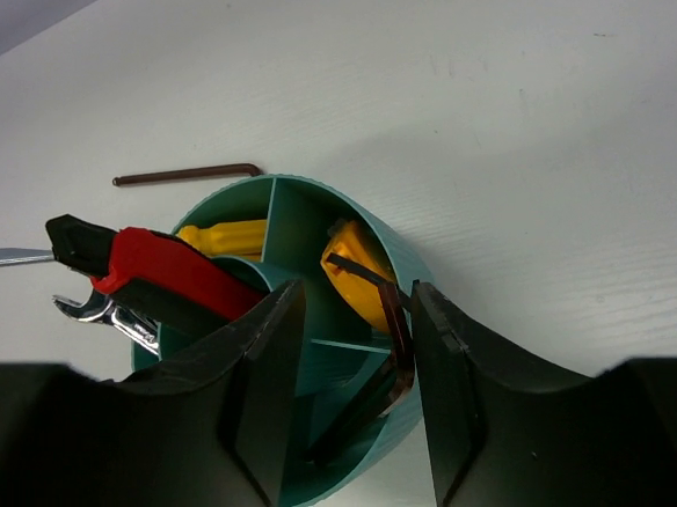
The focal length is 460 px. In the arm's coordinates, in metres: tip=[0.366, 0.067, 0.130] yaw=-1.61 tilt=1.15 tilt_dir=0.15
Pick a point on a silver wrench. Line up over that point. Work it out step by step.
Silver wrench: pixel (104, 313)
Spot straight below the gripper: (378, 297)
Offset right in the picture ≈ -0.141 m
Offset up in the picture ≈ -0.003 m
Picture right, in the arm's axes = (cos(yaw), sin(yaw)) = (cos(-1.61), sin(-1.61)) = (-0.039, -0.999)
Picture up, in the arm's axes = (-sin(yaw), cos(yaw)) = (0.999, -0.039)
Move = offset right * picture right + offset up * picture up = -0.141 * (-0.039, -0.999) + (-0.003) * (0.999, -0.039) = (0.003, 0.141) m
New position = tip + move = (0.366, 0.067) + (0.003, 0.141) = (0.369, 0.208) m
Distance to move = sqrt(0.003^2 + 0.141^2) = 0.141 m
Lined up before moving (within 0.02 m)? 0.141 >= 0.02, so no
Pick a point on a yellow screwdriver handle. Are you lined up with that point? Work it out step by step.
Yellow screwdriver handle: pixel (220, 235)
Spot straight below the gripper: (378, 297)
Offset right in the picture ≈ -0.093 m
Offset up in the picture ≈ 0.037 m
Picture right, in the arm's axes = (cos(yaw), sin(yaw)) = (cos(-1.61), sin(-1.61)) = (-0.039, -0.999)
Picture up, in the arm's axes = (-sin(yaw), cos(yaw)) = (0.999, -0.039)
Move = offset right * picture right + offset up * picture up = -0.093 * (-0.039, -0.999) + 0.037 * (0.999, -0.039) = (0.041, 0.091) m
New position = tip + move = (0.366, 0.067) + (0.041, 0.091) = (0.407, 0.158) m
Distance to move = sqrt(0.041^2 + 0.091^2) = 0.100 m
Lined up (within 0.02 m)? 0.100 >= 0.02, so no
